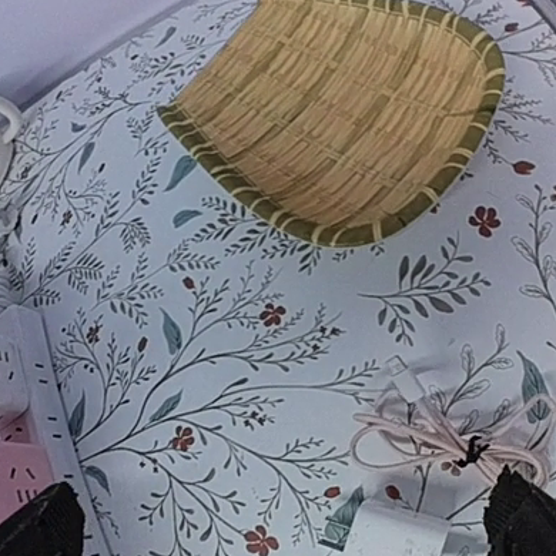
1. If you had to point to where the white power strip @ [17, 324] is, would you point right or left of centre? Answer in JSON.
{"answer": "left"}
2. From the camera's view, if the gripper moved a little rightward, would the space between it and the white power strip get smaller or larger? Answer in JSON.
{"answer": "larger"}
